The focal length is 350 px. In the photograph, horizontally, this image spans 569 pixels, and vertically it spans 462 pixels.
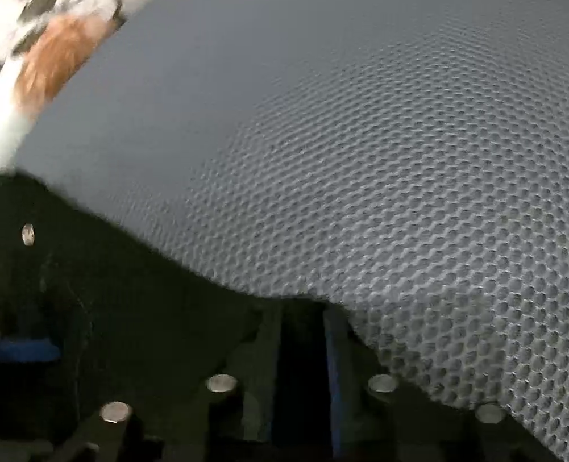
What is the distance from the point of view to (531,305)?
3.97 inches

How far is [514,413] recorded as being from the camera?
87 millimetres

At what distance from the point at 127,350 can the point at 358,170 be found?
0.14 m

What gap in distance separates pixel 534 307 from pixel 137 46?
408 mm

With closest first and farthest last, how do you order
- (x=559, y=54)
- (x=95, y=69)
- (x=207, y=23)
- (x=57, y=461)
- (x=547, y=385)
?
(x=57, y=461)
(x=547, y=385)
(x=559, y=54)
(x=207, y=23)
(x=95, y=69)

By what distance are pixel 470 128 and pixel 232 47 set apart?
186 mm

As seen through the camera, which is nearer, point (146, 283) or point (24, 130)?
point (146, 283)

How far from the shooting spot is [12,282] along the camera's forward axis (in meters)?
0.18

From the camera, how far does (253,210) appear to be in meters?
0.17

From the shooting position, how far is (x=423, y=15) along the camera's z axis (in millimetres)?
182

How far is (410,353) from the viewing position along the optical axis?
11.2 centimetres

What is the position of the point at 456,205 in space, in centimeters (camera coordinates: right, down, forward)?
(6.8, -1.0, 12.7)

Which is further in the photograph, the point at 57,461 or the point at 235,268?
the point at 235,268

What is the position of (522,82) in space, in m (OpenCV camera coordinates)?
(0.121, -0.076, 0.137)

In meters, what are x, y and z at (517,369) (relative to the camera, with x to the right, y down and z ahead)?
(0.079, 0.048, 0.094)

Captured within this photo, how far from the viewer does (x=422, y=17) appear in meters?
0.18

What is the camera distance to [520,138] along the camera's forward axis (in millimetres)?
126

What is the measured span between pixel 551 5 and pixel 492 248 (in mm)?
194

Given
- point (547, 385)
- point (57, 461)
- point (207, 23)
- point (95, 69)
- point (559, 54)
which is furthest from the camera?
point (95, 69)

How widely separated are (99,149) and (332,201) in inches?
8.27

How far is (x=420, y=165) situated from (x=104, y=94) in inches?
12.17

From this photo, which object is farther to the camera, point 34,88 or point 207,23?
point 34,88

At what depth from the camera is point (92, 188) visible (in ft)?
0.76
